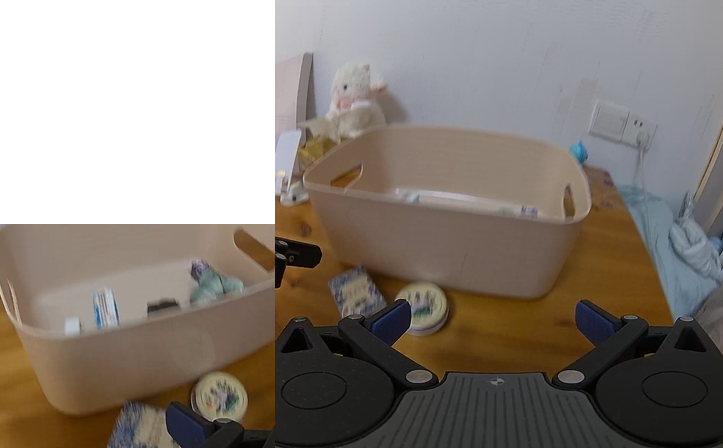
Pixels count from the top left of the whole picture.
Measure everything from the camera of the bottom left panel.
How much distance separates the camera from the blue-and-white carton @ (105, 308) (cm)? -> 28.5 centimeters
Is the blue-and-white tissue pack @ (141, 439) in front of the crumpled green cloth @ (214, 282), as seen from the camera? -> Yes
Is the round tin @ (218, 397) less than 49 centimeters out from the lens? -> Yes
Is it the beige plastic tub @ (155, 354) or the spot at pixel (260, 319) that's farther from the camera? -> The spot at pixel (260, 319)
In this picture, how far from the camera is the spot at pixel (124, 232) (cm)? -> 34.7 centimeters
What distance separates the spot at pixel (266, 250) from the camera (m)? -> 0.498 meters
